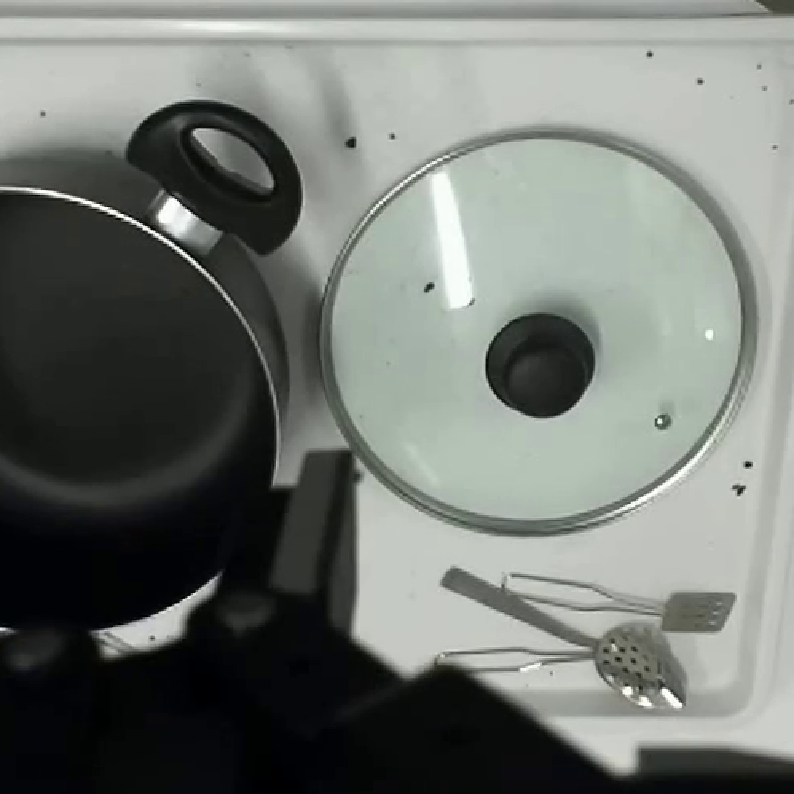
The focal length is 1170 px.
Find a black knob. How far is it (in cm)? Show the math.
Pixel: (538, 356)
Edges: (487, 365), (593, 365)
Size in pixels = 593 - 487 = 106 px
Actual size ≈ 6.1 cm
Distance = focal length · actual size / size in pixels = 1170 · 6.1 / 106 = 67.3 cm
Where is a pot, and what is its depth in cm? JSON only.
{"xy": [27, 340], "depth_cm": 68.1}
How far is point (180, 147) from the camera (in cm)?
52.3
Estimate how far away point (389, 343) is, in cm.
67.8
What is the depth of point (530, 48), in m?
0.613
